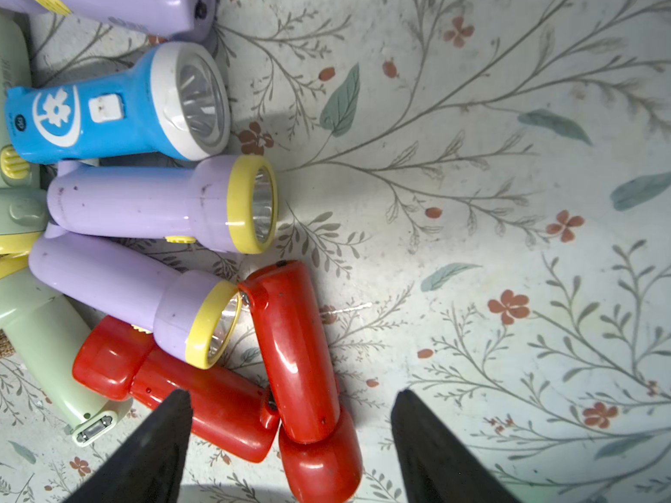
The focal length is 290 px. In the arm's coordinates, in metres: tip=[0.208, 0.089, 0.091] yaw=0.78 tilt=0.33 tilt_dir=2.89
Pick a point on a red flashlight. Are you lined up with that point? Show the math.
Red flashlight: pixel (288, 341)
Spot straight below the gripper: (316, 324)
Offset right in the picture ≈ -0.013 m
Offset up in the picture ≈ -0.006 m
Picture right, in the arm's axes = (cos(yaw), sin(yaw)) = (cos(0.78), sin(0.78)) = (0.711, 0.703)
Picture up, in the arm's axes = (-sin(yaw), cos(yaw)) = (-0.703, 0.711)
Move = offset right × picture right + offset up × picture up = -0.013 × (0.711, 0.703) + (-0.006) × (-0.703, 0.711) = (-0.005, -0.013) m
New position = tip + move = (0.208, 0.089) + (-0.005, -0.013) = (0.203, 0.076) m
Distance to move = √((-0.005)² + (-0.013)²) = 0.014 m
Lined up (within 0.02 m)? 0.014 < 0.02, so yes
